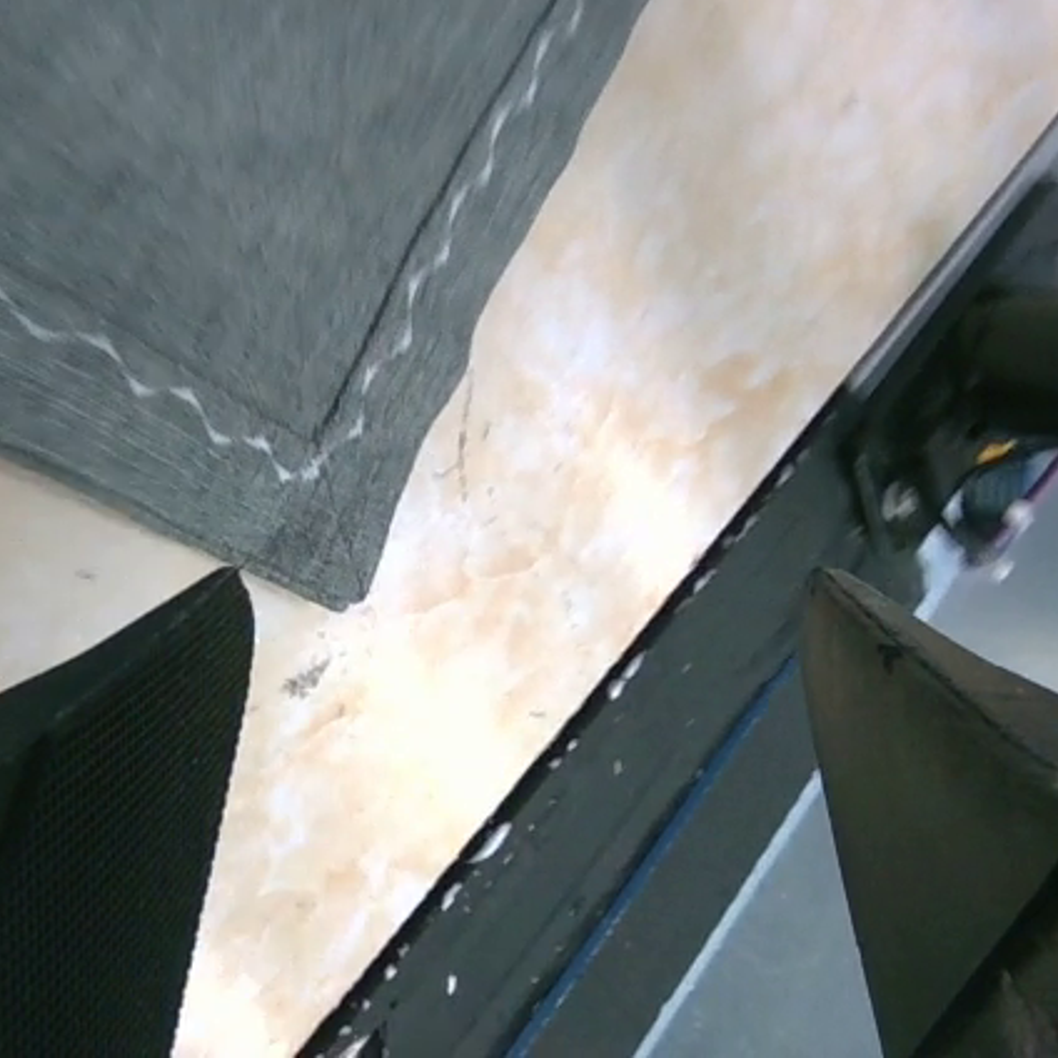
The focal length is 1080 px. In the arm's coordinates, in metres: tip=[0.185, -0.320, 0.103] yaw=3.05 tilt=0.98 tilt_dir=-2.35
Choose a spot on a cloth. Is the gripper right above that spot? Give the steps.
Cloth: pixel (78, 140)
Spot straight below the gripper: (194, 494)
Gap right in the image ≈ -0.020 m
Gap up in the image ≈ 0.067 m
Image right, in the arm's axes = (cos(yaw), sin(yaw)) = (cos(3.05), sin(3.05)) = (-0.996, 0.091)
Image up, in the arm's axes = (-sin(yaw), cos(yaw)) = (-0.091, -0.996)
Move = gap right × image right + gap up × image up = -0.020 × (-0.996, 0.091) + 0.067 × (-0.091, -0.996) = (0.014, -0.069) m
Target = tip + move = (0.185, -0.320) + (0.014, -0.069) = (0.199, -0.389) m
Length of the move = √(0.014² + (-0.069)²) = 0.070 m
Lined up (within 0.02 m)? 0.070 ≥ 0.02, so no
